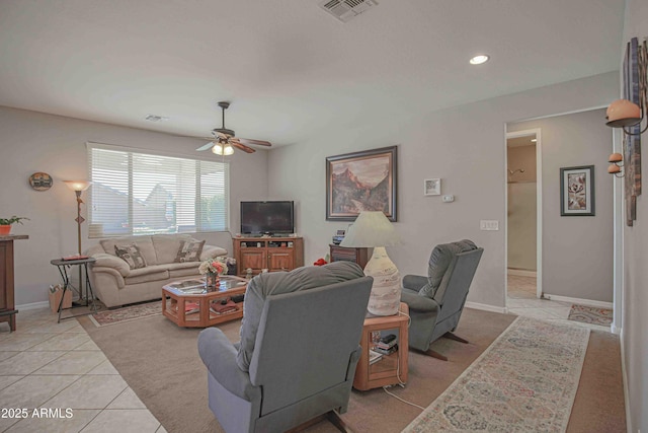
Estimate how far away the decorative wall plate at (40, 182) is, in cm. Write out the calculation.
Edge pixels: (28, 181), (53, 181)
Physical size ≈ 35.3 cm
Apparent size = 53 - 28 = 25 px
Focal length ≈ 330 px
Distance = focal length * physical size / apparent size = 330 * 35.3 / 25 = 466.0 cm
